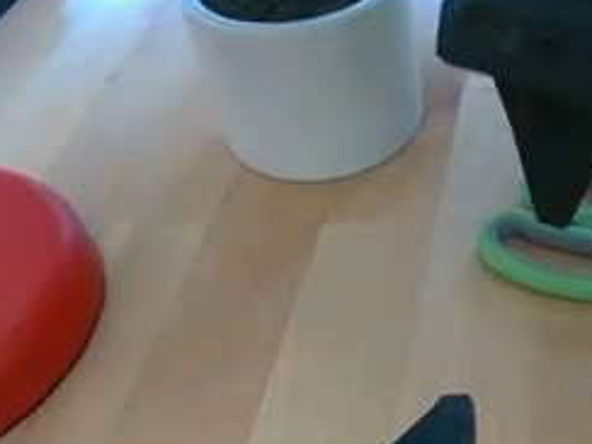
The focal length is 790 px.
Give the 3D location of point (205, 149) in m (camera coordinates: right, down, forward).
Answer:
(-0.041, -0.034, 0.396)

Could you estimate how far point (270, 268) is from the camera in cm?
32.7

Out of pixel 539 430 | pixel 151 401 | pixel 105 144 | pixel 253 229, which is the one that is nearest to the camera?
pixel 539 430

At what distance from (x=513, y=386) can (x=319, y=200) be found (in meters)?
0.129

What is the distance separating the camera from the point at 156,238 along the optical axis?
1.161ft

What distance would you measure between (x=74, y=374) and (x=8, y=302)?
0.034m

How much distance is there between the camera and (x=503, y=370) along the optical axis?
266mm

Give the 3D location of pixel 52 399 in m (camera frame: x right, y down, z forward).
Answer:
(-0.085, 0.064, 0.299)

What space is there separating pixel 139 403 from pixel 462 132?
0.615 ft

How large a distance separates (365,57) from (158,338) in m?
0.138

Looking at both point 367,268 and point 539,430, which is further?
point 367,268

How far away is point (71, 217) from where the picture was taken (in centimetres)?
34.1

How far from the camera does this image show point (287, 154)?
1.164ft

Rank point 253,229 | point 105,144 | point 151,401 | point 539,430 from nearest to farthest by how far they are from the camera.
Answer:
point 539,430
point 151,401
point 253,229
point 105,144

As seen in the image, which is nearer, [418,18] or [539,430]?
[539,430]

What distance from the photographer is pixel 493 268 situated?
0.981ft

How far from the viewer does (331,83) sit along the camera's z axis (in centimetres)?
33.0

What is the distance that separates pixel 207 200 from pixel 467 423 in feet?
0.927

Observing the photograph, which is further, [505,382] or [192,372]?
[192,372]

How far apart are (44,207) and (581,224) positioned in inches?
8.41

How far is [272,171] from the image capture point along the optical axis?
36.5cm

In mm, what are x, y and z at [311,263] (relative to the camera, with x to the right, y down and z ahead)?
(7, 17, 324)

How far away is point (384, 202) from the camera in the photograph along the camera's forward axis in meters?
0.342
